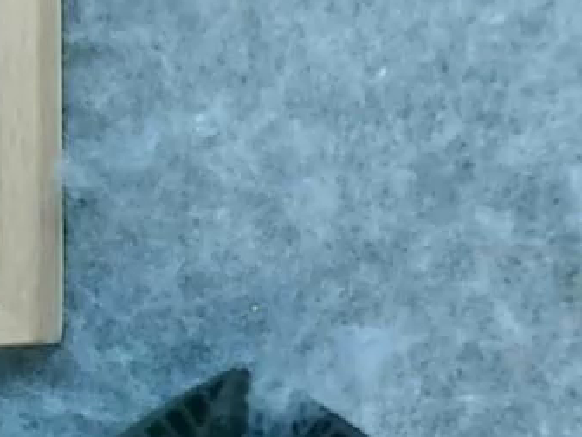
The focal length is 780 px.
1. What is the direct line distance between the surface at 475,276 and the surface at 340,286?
2.3 cm
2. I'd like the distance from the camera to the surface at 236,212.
14.1 cm
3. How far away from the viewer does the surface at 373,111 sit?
13.9 cm
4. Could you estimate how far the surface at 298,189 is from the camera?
14.0 cm
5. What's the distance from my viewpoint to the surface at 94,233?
14.6 cm
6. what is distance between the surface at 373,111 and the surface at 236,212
3.0 cm
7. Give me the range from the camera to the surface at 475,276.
13.2 cm
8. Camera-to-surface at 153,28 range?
15.0 cm
